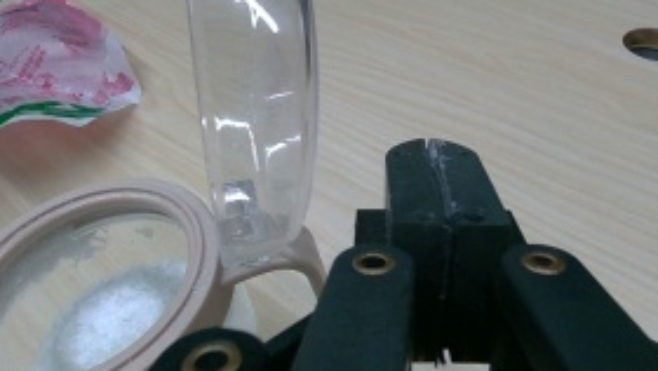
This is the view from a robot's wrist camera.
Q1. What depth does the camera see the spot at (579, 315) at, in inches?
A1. 2.3

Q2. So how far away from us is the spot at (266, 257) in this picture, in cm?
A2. 15.2

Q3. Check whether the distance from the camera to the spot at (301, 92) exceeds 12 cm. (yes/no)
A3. no

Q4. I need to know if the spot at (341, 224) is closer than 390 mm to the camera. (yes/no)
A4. yes

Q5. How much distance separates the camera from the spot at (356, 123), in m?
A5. 0.333

